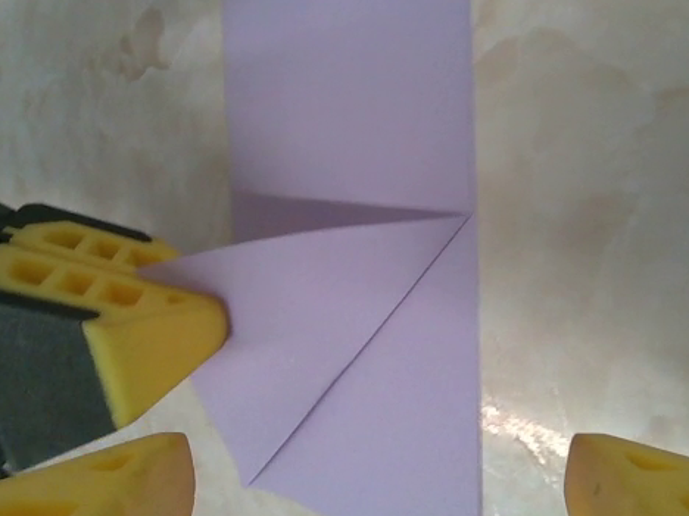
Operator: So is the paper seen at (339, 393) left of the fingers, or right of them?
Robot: Left.
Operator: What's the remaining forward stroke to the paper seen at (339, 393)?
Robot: Approximately 3 in.
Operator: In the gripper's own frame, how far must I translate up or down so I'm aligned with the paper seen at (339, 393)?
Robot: Down: 2 in.
